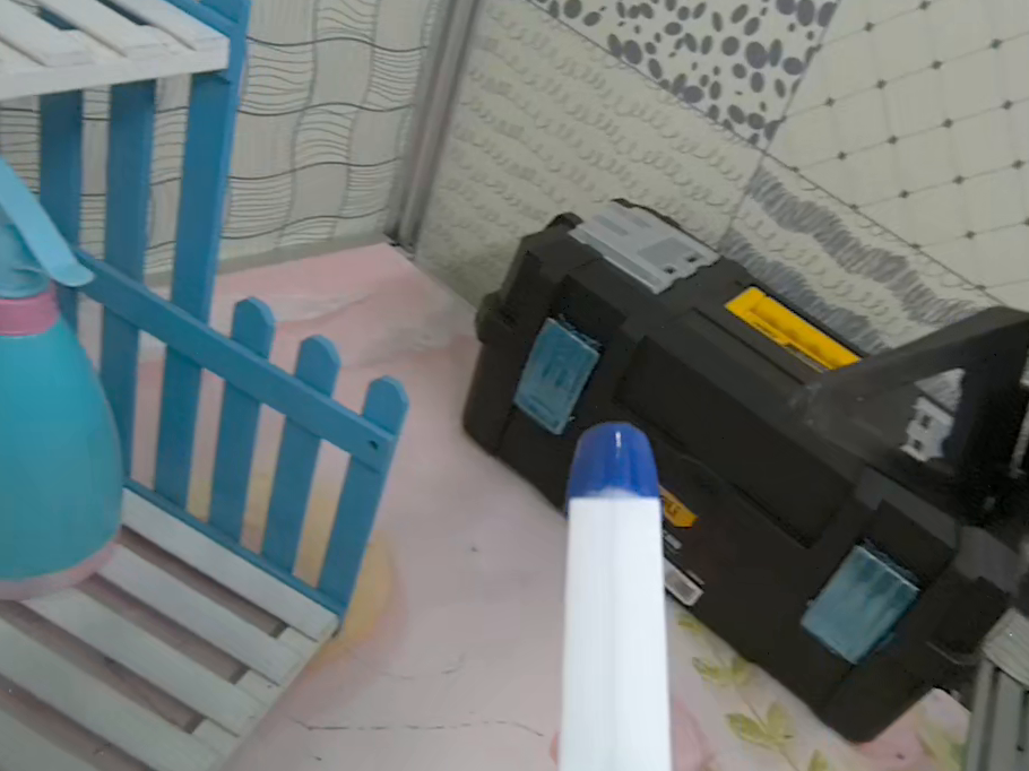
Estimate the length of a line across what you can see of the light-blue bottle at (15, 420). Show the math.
True span ≈ 19.0 cm
Edge pixels: (15, 174), (15, 598)
Span in pixels = 598 - 174 = 424 px
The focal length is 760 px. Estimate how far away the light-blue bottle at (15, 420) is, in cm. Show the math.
Depth = focal length × true span / span in pixels = 760 × 19.0 / 424 = 34.1 cm
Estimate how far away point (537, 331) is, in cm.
54.8
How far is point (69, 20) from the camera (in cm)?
26.5
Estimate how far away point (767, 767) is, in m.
0.511
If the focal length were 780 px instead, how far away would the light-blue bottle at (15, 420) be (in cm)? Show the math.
Depth = focal length × true span / span in pixels = 780 × 19.0 / 424 = 35.0 cm
